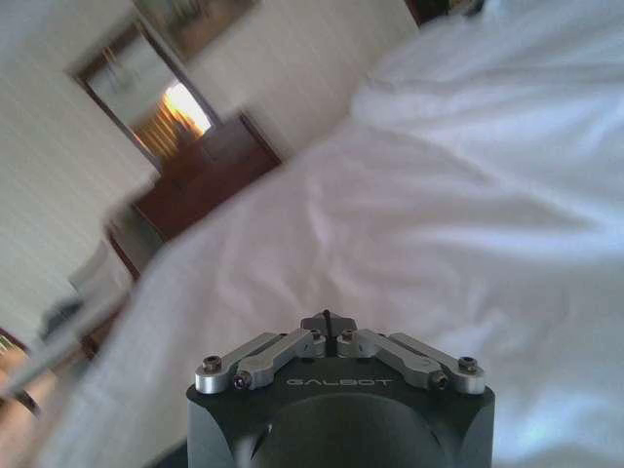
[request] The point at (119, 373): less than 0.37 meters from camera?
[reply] no
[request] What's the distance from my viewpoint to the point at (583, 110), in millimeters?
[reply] The camera is 380 millimeters from the point at (583, 110).
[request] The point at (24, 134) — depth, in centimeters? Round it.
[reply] That's 319 centimeters.
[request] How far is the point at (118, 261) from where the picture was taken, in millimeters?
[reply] About 2909 millimeters.
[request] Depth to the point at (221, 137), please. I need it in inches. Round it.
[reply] It's roughly 115 inches from the lens.
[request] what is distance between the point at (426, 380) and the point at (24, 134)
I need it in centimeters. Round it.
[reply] I get 402 centimeters.
